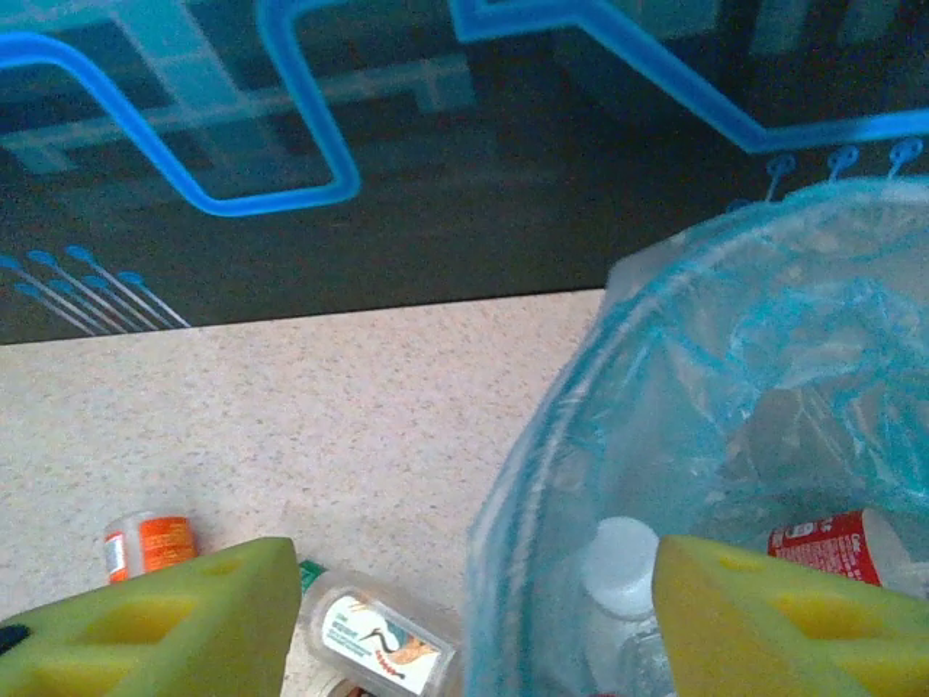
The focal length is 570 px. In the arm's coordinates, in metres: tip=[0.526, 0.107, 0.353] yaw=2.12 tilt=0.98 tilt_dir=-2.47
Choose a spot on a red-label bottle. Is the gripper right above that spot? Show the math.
Red-label bottle: at (842, 545)
Spot straight below the gripper: (514, 600)
Gap right in the image ≈ 0.137 m
Gap up in the image ≈ 0.034 m
Image right, in the arm's axes = (cos(yaw), sin(yaw)) = (cos(2.12), sin(2.12)) = (-0.522, 0.853)
Image up, in the arm's axes = (-sin(yaw), cos(yaw)) = (-0.853, -0.522)
Move = gap right × image right + gap up × image up = 0.137 × (-0.522, 0.853) + 0.034 × (-0.853, -0.522) = (-0.101, 0.099) m
New position = tip + move = (0.526, 0.107) + (-0.101, 0.099) = (0.425, 0.206) m
Length of the move = √((-0.101)² + 0.099²) = 0.141 m
Lined up (within 0.02 m)? 0.141 ≥ 0.02, so no
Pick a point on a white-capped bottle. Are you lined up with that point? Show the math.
White-capped bottle: at (624, 559)
Spot straight below the gripper: (514, 600)
Gap right in the image ≈ 0.030 m
Gap up in the image ≈ 0.013 m
Image right, in the arm's axes = (cos(yaw), sin(yaw)) = (cos(2.12), sin(2.12)) = (-0.522, 0.853)
Image up, in the arm's axes = (-sin(yaw), cos(yaw)) = (-0.853, -0.522)
Move = gap right × image right + gap up × image up = 0.030 × (-0.522, 0.853) + 0.013 × (-0.853, -0.522) = (-0.027, 0.019) m
New position = tip + move = (0.526, 0.107) + (-0.027, 0.019) = (0.499, 0.126) m
Length of the move = √((-0.027)² + 0.019²) = 0.033 m
Lined up (within 0.02 m)? 0.033 ≥ 0.02, so no
